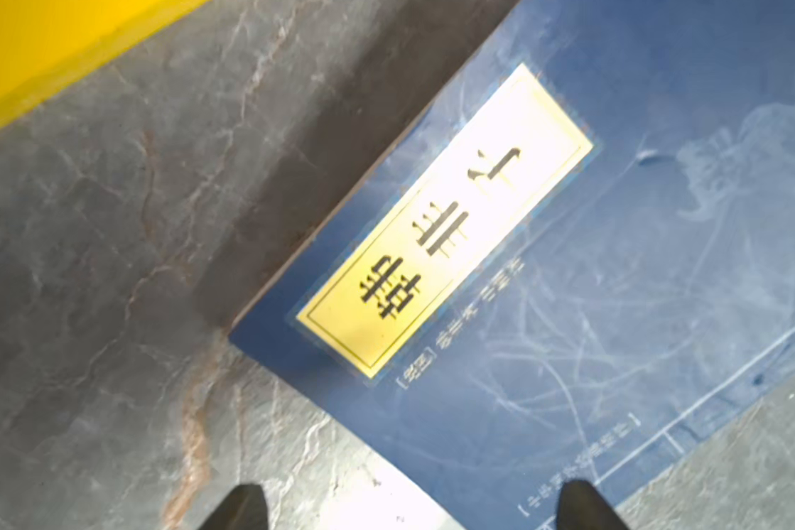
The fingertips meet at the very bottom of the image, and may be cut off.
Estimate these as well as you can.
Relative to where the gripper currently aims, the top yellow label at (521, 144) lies 3.4 centimeters right and 5.0 centimeters up.
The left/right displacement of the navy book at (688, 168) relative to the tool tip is 8.0 centimeters right.
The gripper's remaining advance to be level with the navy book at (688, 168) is 6.4 centimeters.
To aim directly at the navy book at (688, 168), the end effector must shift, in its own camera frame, up.
